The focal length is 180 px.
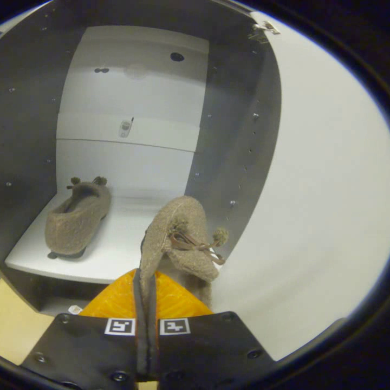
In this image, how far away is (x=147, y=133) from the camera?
15.57 inches

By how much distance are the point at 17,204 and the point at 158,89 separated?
1.364 ft

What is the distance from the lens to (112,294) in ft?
0.292

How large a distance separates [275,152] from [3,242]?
39.6 cm

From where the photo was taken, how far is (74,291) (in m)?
0.283

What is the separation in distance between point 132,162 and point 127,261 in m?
0.281

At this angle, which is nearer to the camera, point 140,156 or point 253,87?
point 253,87

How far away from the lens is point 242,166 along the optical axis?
10.53 inches

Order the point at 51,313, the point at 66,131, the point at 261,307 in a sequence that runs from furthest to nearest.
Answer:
the point at 66,131, the point at 51,313, the point at 261,307

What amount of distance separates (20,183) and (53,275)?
182 millimetres

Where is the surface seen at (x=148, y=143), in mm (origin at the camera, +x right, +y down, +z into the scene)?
(-107, -145, 407)

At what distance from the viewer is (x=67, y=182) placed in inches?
14.49

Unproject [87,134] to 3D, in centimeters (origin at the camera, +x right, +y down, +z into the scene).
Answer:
(-24.3, -17.1, 34.0)

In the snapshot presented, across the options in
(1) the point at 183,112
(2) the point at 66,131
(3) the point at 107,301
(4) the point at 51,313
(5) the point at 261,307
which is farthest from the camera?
(1) the point at 183,112

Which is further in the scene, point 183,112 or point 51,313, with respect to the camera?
point 183,112

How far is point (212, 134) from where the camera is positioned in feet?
1.197

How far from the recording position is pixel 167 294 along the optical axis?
0.328 feet

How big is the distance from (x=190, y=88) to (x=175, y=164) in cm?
23.9

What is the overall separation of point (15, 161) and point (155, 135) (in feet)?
1.038

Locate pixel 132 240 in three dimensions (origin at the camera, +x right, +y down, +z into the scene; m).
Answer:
(-0.107, 0.091, 0.288)

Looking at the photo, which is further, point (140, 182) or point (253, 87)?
point (140, 182)

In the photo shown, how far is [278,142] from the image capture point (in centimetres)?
19.1

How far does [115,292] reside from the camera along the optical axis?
9.2cm
